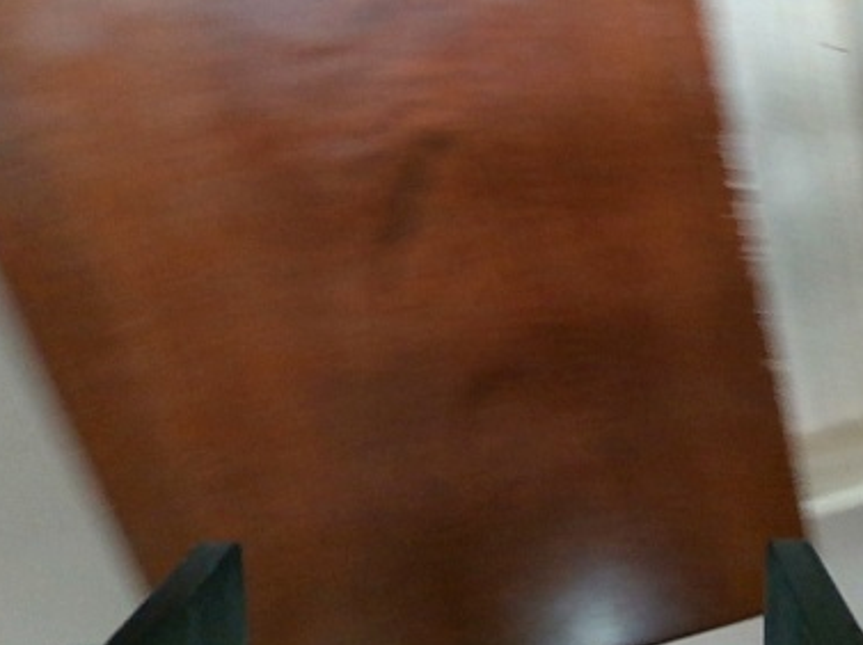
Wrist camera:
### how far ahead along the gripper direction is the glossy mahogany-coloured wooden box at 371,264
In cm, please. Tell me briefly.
14.5cm or so.

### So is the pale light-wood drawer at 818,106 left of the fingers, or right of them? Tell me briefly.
Going by the photo, right.

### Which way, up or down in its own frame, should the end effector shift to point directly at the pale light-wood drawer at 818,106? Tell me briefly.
It's up.

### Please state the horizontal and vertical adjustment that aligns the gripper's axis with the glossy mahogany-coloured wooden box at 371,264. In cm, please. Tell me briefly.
Move 5.5cm left and 3.7cm up.

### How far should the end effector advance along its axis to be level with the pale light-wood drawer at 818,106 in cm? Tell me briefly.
24.1cm ahead.

